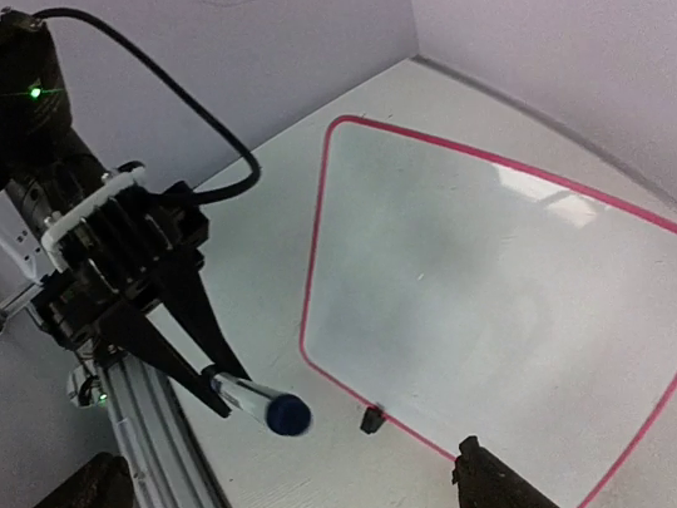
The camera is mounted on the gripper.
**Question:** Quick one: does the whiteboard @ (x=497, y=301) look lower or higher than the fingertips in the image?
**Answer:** higher

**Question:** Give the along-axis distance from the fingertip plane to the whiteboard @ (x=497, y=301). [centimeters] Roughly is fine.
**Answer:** 20 cm

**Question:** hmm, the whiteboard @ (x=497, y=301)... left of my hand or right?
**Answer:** right

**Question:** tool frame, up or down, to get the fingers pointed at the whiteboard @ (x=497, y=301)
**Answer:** down

